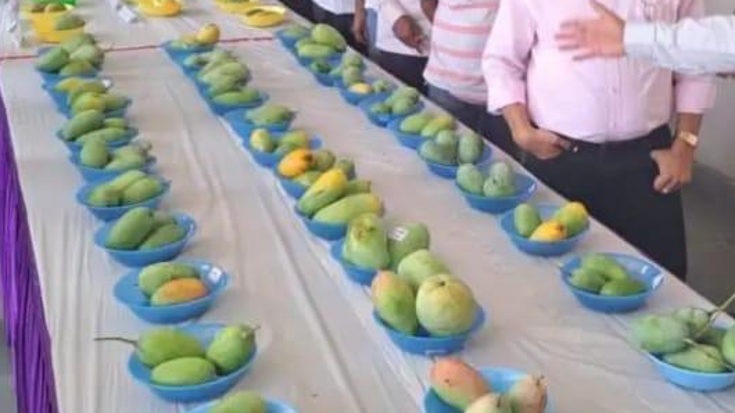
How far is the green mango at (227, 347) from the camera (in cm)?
149.7
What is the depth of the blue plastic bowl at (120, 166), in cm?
221.1
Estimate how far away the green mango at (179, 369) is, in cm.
145.7
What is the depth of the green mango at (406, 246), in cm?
184.1
